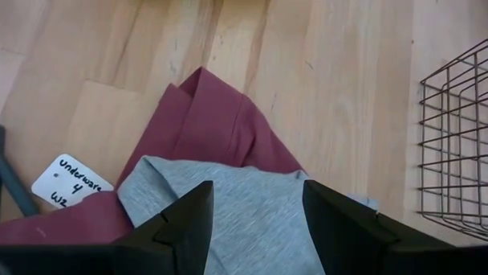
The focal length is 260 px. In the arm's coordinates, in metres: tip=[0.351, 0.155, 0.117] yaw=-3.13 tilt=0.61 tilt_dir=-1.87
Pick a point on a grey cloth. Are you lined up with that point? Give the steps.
Grey cloth: pixel (239, 213)
Spot straight below the gripper: (227, 195)
Gap right in the picture: about 0.007 m
Gap up in the picture: about -0.011 m
Picture right, in the arm's axes = (cos(yaw), sin(yaw)) = (cos(-3.13), sin(-3.13)) = (-1.000, -0.012)
Picture up, in the arm's axes = (-sin(yaw), cos(yaw)) = (0.012, -1.000)
Move = gap right * picture right + gap up * picture up = 0.007 * (-1.000, -0.012) + (-0.011) * (0.012, -1.000) = (-0.007, 0.011) m
New position = tip + move = (0.351, 0.155) + (-0.007, 0.011) = (0.344, 0.166) m
Distance to move = sqrt((-0.007)^2 + 0.011^2) = 0.013 m
Lined up (within 0.02 m)? 0.013 < 0.02, so yes
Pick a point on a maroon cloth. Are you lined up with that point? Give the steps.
Maroon cloth: pixel (206, 121)
Spot straight below the gripper: (227, 195)
Gap right in the picture: about -0.011 m
Gap up in the picture: about 0.062 m
Picture right, in the arm's axes = (cos(yaw), sin(yaw)) = (cos(-3.13), sin(-3.13)) = (-1.000, -0.012)
Picture up, in the arm's axes = (-sin(yaw), cos(yaw)) = (0.012, -1.000)
Move = gap right * picture right + gap up * picture up = -0.011 * (-1.000, -0.012) + 0.062 * (0.012, -1.000) = (0.012, -0.062) m
New position = tip + move = (0.351, 0.155) + (0.012, -0.062) = (0.363, 0.093) m
Distance to move = sqrt(0.012^2 + (-0.062)^2) = 0.063 m
Lined up (within 0.02 m)? 0.063 >= 0.02, so no
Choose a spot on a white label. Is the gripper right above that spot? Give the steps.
White label: pixel (70, 180)
Spot straight below the gripper: (227, 195)
Gap right in the picture: about -0.113 m
Gap up in the picture: about 0.010 m
Picture right, in the arm's axes = (cos(yaw), sin(yaw)) = (cos(-3.13), sin(-3.13)) = (-1.000, -0.012)
Picture up, in the arm's axes = (-sin(yaw), cos(yaw)) = (0.012, -1.000)
Move = gap right * picture right + gap up * picture up = -0.113 * (-1.000, -0.012) + 0.010 * (0.012, -1.000) = (0.113, -0.009) m
New position = tip + move = (0.351, 0.155) + (0.113, -0.009) = (0.464, 0.146) m
Distance to move = sqrt(0.113^2 + (-0.009)^2) = 0.113 m
Lined up (within 0.02 m)? 0.113 >= 0.02, so no
